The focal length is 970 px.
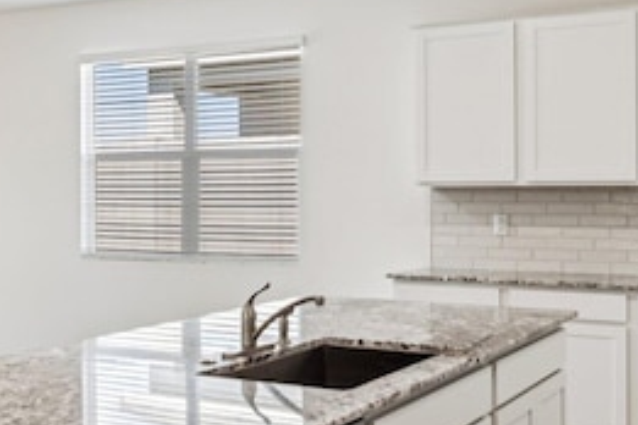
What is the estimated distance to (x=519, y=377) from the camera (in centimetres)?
321

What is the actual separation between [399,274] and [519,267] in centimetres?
73

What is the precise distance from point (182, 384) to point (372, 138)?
12.6 feet

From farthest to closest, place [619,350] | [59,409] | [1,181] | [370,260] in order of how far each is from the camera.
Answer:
[1,181], [370,260], [619,350], [59,409]

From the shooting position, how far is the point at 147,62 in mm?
6712

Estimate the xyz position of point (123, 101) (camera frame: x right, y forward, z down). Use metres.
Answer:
(-1.40, 6.81, -0.79)

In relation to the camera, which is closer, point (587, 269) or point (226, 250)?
point (587, 269)

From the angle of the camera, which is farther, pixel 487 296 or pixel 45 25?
pixel 45 25

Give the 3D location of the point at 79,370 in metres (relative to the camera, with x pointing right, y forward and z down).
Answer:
(-0.61, 2.45, 0.41)

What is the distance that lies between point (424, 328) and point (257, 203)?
129 inches

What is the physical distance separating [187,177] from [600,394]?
9.85ft

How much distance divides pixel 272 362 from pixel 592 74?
118 inches

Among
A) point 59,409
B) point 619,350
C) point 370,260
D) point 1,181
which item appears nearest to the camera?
point 59,409

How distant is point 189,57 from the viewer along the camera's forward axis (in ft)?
21.5

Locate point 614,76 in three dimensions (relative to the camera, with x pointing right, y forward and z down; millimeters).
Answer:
(1444, 5042, -677)

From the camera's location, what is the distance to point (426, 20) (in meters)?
5.81

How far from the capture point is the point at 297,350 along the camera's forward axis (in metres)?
2.89

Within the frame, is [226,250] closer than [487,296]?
No

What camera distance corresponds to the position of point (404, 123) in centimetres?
589

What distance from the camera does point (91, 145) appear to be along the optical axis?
22.7 feet

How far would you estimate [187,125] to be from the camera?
660 centimetres

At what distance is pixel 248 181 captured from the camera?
639 centimetres

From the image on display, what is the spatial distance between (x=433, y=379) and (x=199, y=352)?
0.68 meters
